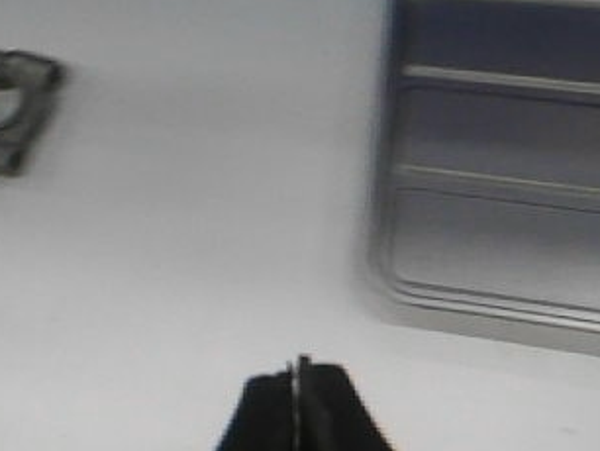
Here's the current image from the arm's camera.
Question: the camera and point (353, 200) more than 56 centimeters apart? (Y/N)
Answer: N

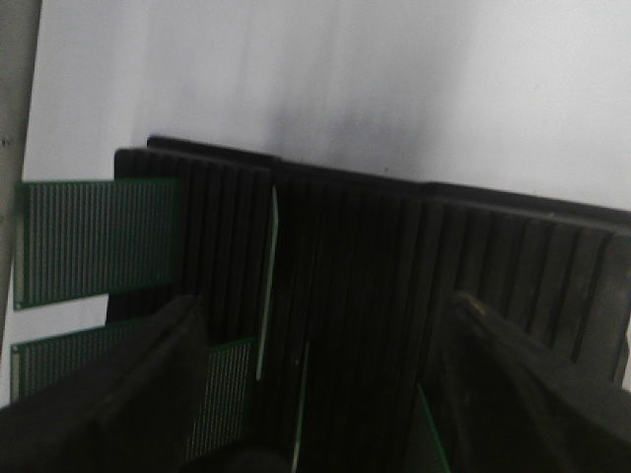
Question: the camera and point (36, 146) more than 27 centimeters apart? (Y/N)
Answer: Y

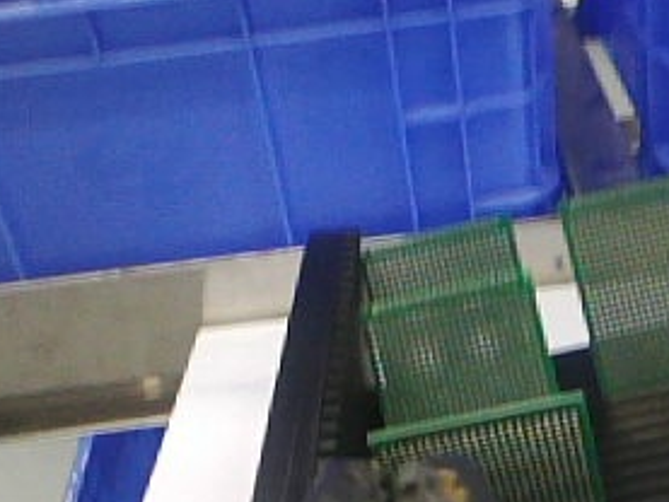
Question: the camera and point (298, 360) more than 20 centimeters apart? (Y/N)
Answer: Y

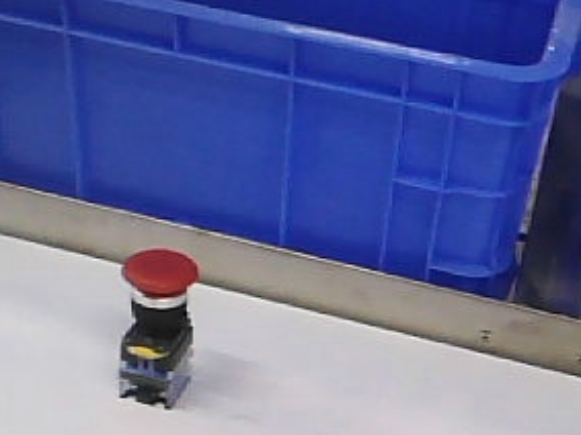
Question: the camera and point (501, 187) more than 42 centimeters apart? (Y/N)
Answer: Y

